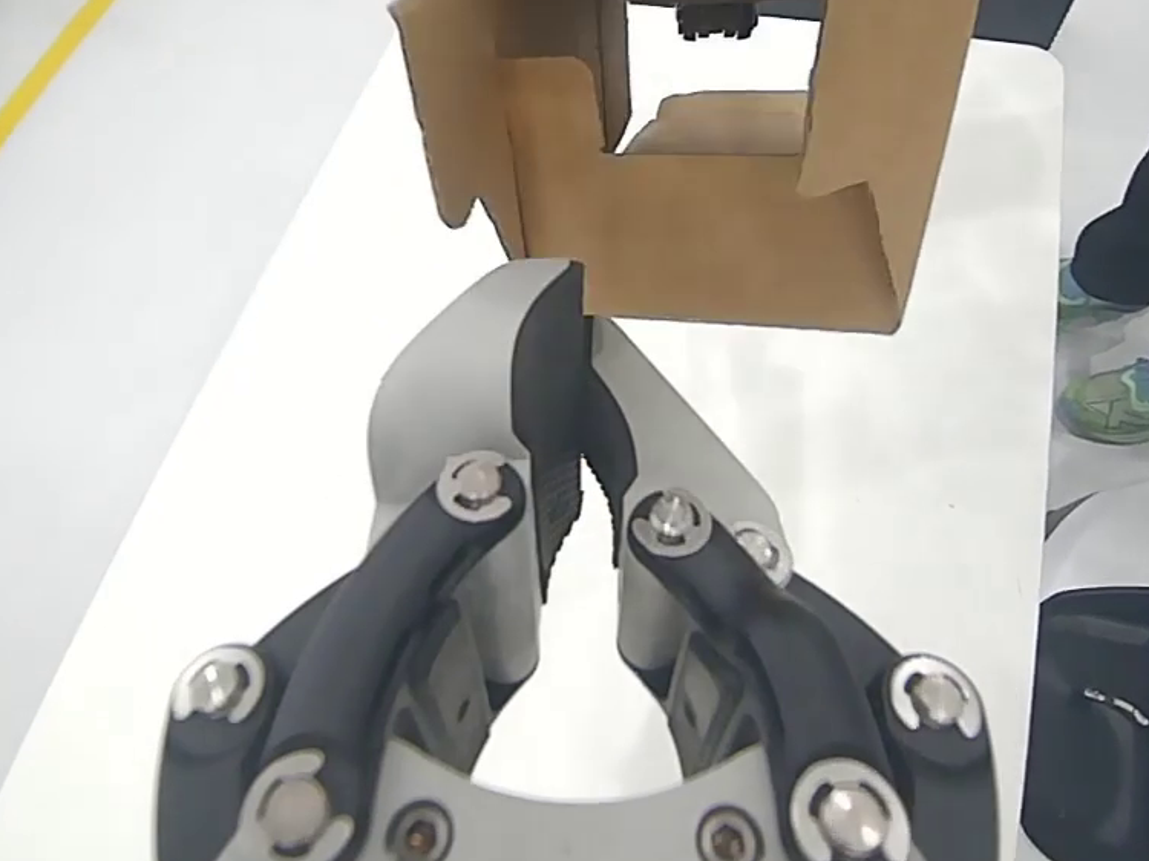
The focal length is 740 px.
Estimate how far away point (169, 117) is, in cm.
167.8
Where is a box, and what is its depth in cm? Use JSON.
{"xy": [745, 209], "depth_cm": 14.5}
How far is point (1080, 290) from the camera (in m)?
1.113
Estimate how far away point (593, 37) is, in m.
0.155
